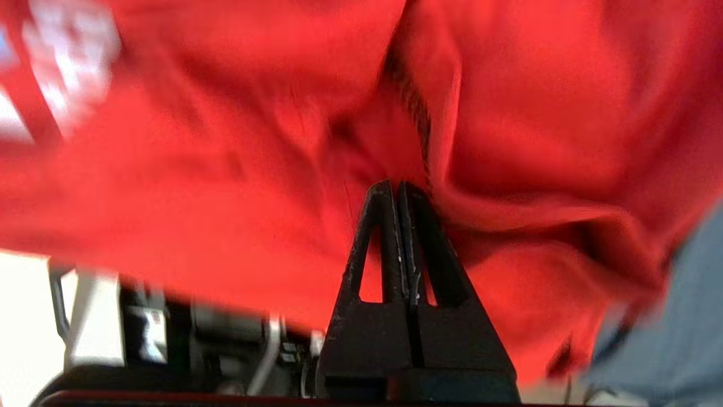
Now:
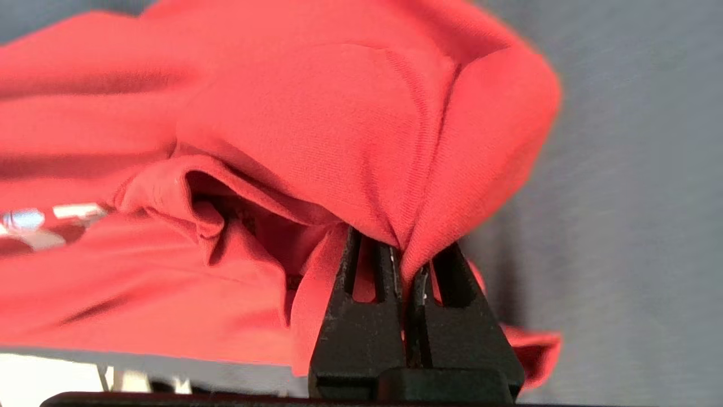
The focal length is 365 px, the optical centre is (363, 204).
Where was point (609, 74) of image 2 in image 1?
out of view
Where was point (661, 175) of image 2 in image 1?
out of view
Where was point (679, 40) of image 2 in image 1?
out of view
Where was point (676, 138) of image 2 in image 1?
out of view
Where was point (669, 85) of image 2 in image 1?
out of view
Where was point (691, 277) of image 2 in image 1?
out of view
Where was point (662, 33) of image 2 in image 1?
out of view
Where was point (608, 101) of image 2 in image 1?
out of view
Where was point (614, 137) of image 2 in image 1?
out of view
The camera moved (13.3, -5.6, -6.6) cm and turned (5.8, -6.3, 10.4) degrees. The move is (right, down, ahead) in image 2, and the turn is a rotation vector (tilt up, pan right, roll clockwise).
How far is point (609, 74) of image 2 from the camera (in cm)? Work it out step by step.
In image 1: out of view, so can't triangulate
Depth ≈ 15.1 cm
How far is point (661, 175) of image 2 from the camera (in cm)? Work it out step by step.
In image 1: out of view, so can't triangulate
Depth ≈ 15.7 cm
